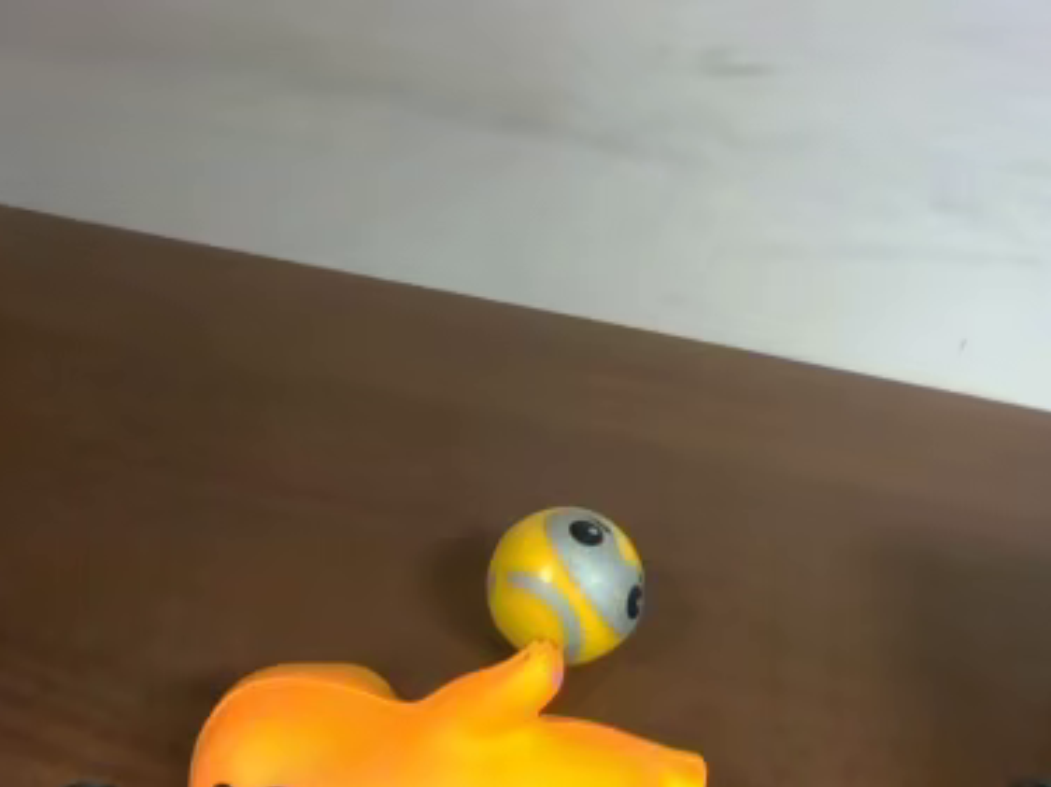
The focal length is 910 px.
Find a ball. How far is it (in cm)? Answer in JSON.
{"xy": [564, 569], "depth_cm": 30.7}
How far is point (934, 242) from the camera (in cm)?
55.1
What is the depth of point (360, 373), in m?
0.510
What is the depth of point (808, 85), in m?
0.519
